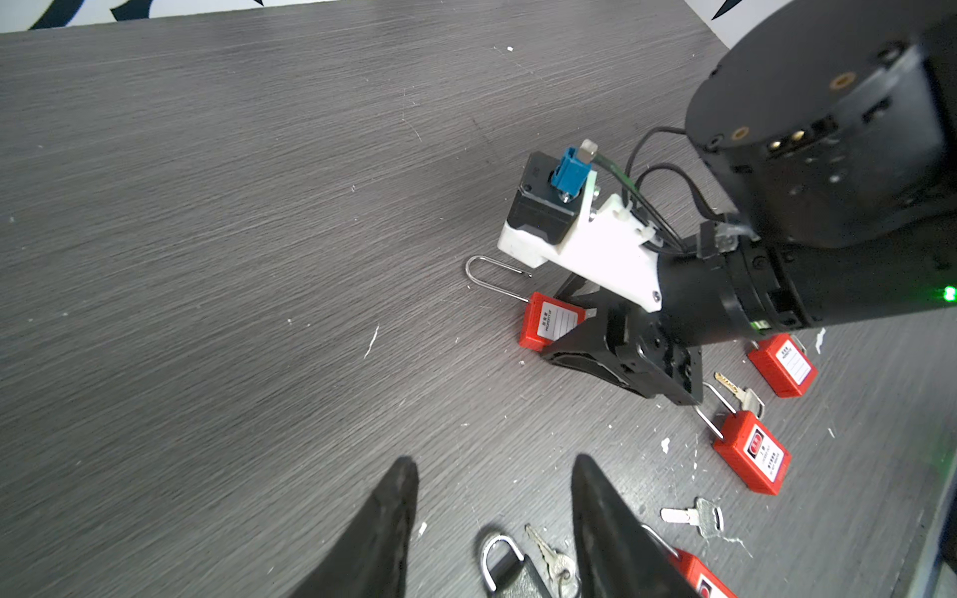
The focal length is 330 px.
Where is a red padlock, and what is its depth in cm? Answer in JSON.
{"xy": [752, 451], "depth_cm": 26.4}
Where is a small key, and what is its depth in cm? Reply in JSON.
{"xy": [752, 403], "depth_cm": 30.3}
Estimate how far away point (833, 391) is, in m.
0.334
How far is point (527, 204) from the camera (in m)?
0.160
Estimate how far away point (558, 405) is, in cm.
25.9
